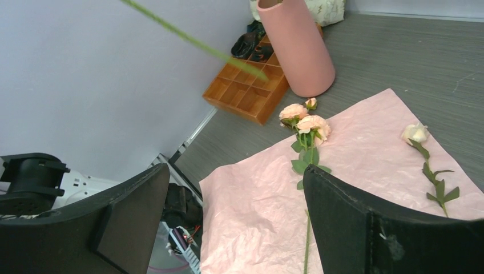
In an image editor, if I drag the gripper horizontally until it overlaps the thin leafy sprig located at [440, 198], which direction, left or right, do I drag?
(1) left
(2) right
(2) right

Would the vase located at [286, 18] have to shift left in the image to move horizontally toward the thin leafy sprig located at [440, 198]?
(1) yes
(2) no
(2) no

